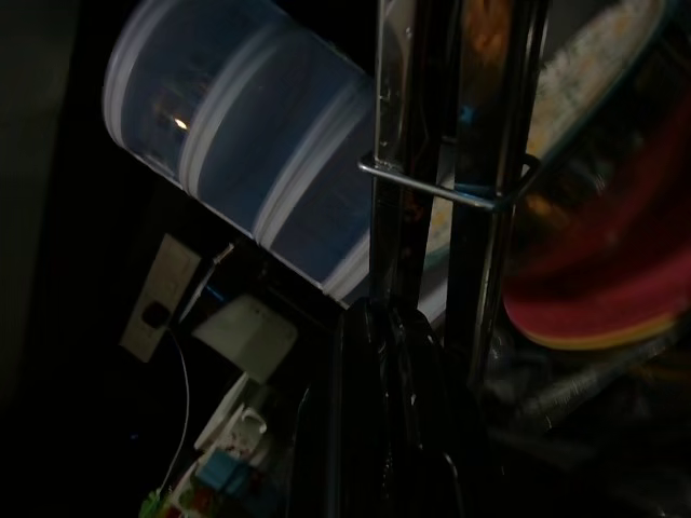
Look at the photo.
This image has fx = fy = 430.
3D distance between pixel (248, 90) and pixel (382, 339) - 402 mm.
range to pixel (180, 65) - 432 mm.
distance pixel (180, 65) to pixel (186, 66) - 6 mm.
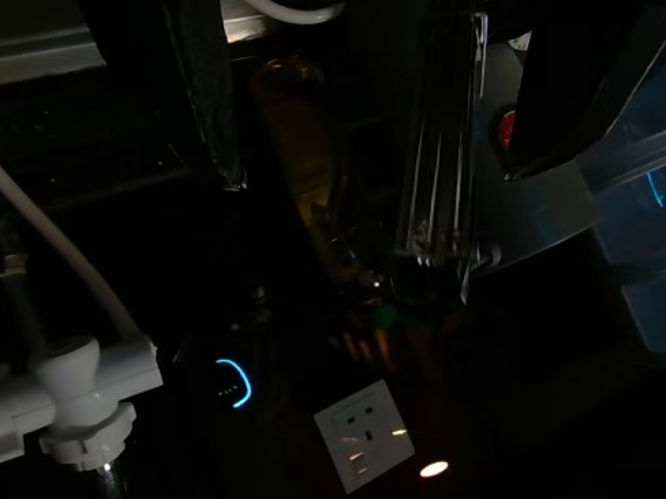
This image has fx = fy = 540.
3D distance between pixel (273, 96) and pixel (321, 168) - 82 mm.
range to pixel (363, 205) - 525 mm.
distance pixel (332, 481) to pixel (217, 86) - 493 mm.
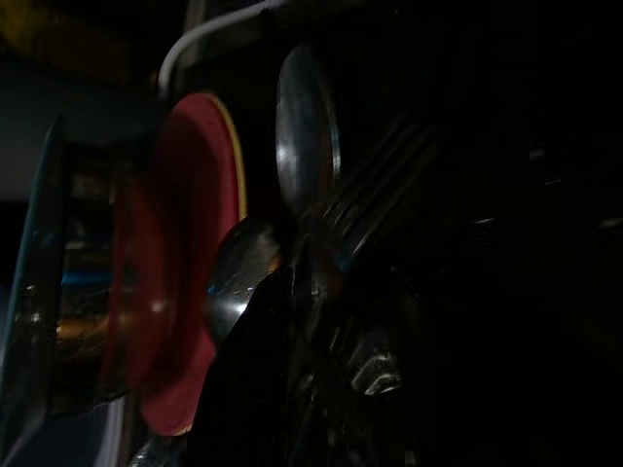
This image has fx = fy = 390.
3D distance between pixel (233, 200) and pixel (113, 116) - 191 mm.
range to pixel (165, 255) - 221 mm.
distance pixel (210, 93) to pixel (379, 225) - 186 mm.
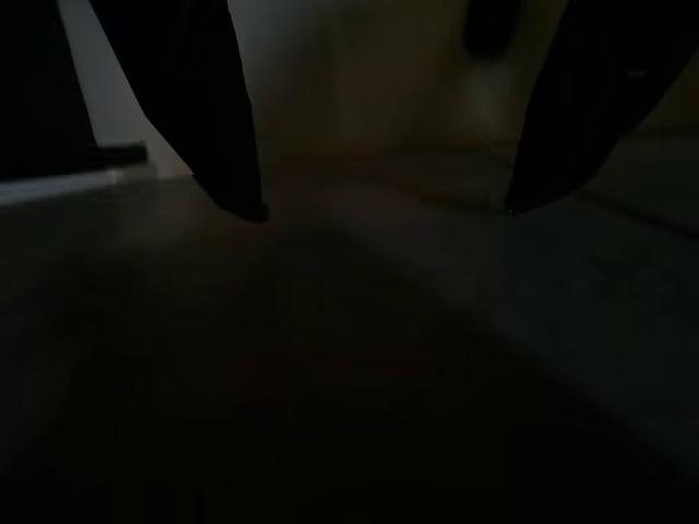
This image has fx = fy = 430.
3D distance between pixel (513, 301) and pixel (529, 211) - 34 mm.
range to pixel (513, 301) - 77 mm.
distance pixel (587, 277) to pixel (584, 320) - 14 mm.
